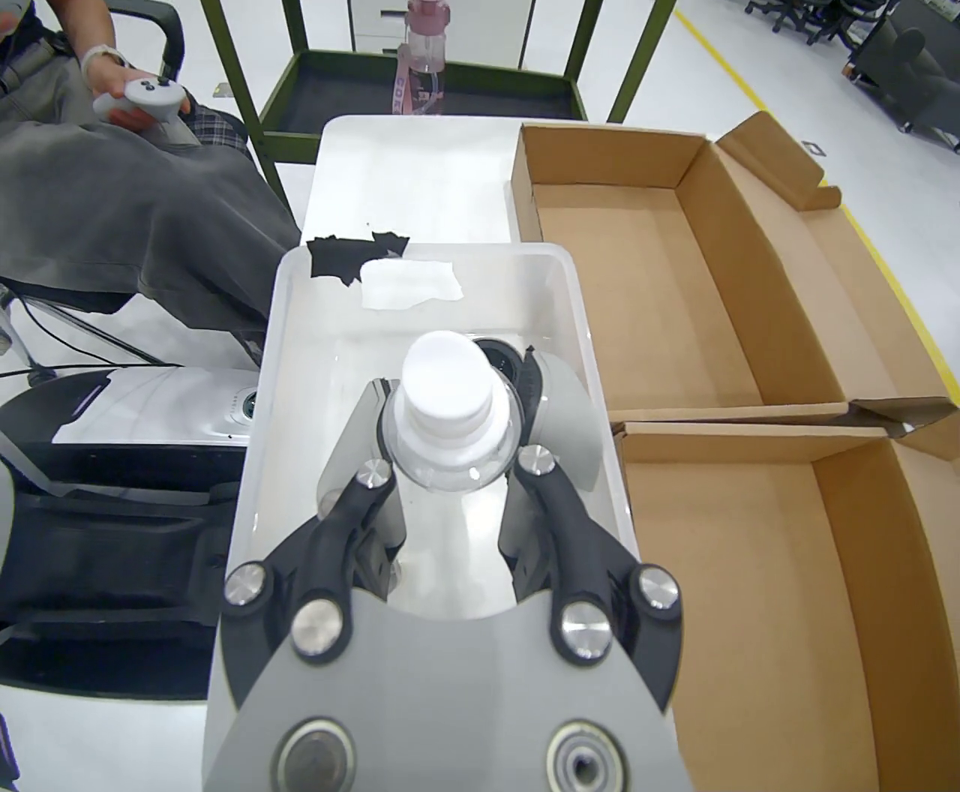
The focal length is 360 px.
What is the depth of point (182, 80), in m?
1.502
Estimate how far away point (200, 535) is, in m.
0.524
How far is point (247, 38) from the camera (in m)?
1.695
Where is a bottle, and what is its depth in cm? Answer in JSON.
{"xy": [428, 17], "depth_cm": 60.3}
